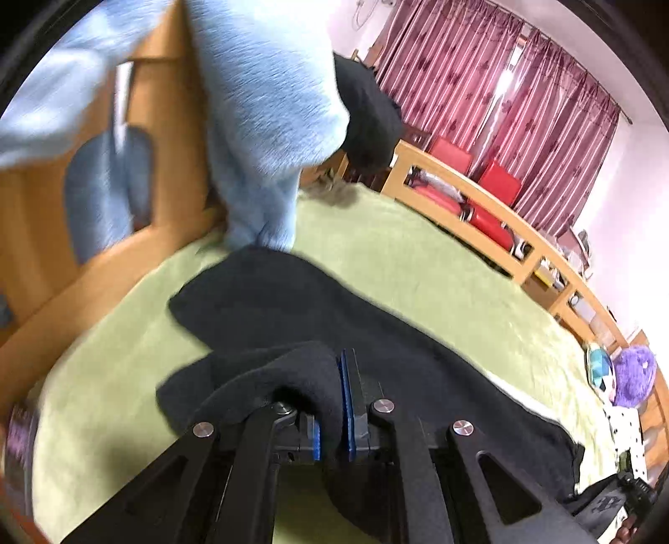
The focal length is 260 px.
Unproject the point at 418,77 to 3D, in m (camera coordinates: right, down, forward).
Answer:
(0.724, -1.751, 1.487)

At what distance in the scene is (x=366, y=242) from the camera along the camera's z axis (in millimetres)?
633

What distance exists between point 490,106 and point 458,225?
5.250ft

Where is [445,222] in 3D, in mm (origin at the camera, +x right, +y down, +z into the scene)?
(437, -256, 888)

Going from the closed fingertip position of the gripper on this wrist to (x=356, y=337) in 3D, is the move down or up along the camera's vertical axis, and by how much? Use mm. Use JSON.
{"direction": "down", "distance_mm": 32}

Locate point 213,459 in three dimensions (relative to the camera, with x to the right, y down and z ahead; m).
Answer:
(-0.032, 0.047, 0.055)

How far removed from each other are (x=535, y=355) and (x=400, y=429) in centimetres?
80.0

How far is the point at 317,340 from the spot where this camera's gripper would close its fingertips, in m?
0.206

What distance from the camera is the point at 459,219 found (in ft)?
2.817

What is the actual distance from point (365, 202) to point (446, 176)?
0.320m

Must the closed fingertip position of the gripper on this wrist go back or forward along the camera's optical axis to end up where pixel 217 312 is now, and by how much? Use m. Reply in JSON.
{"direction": "forward", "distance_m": 0.169}

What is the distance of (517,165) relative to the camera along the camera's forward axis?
1565mm

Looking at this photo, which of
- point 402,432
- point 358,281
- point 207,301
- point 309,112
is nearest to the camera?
point 402,432

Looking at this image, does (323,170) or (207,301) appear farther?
(323,170)

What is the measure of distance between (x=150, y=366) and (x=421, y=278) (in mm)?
580

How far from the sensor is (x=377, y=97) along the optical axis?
1.503 ft

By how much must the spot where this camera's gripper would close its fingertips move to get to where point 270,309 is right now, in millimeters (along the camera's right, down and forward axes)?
(-79, -9, 203)

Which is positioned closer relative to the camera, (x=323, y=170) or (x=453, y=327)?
(x=453, y=327)

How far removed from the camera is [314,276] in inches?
15.30

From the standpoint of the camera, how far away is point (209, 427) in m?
0.065

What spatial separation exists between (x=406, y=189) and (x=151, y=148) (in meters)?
0.849

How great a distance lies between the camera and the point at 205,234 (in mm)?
405

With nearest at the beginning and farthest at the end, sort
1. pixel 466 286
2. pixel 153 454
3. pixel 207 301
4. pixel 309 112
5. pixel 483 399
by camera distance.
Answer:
pixel 153 454, pixel 309 112, pixel 207 301, pixel 483 399, pixel 466 286

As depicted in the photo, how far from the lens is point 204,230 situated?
403mm

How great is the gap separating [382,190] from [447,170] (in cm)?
25.9

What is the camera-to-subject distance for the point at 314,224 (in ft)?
1.974

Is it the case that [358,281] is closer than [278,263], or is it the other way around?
[278,263]
